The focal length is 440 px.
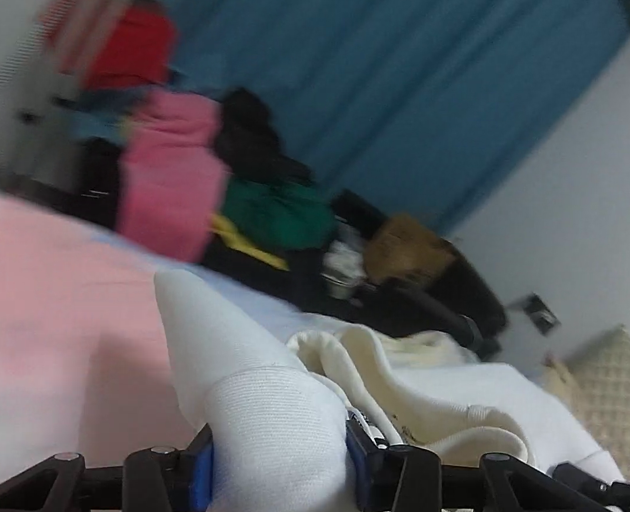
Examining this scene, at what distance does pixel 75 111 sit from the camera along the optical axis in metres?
1.189

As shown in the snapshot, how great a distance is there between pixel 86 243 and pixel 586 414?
1.583m

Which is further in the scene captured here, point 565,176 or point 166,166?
point 565,176

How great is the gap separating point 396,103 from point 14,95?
1.519 meters

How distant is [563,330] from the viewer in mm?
1598

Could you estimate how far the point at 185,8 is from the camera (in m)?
1.294

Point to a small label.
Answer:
(367, 424)

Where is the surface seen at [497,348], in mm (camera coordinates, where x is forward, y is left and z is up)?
(1762, -794, -373)

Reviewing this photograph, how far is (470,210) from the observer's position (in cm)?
217.5

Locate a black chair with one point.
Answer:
[426,291]

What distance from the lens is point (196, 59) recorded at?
1.411 m

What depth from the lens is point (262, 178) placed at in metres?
1.357

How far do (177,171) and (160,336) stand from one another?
2.688 feet

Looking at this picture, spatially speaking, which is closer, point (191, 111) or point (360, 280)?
point (191, 111)

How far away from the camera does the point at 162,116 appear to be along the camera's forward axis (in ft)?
4.091

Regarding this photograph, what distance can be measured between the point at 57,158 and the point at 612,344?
2.039 metres

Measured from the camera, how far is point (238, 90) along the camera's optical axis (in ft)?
4.985

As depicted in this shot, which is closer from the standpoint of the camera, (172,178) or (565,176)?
(172,178)

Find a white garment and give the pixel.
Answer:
(273, 421)

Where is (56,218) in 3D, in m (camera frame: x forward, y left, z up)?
(0.483, 0.319, 0.056)
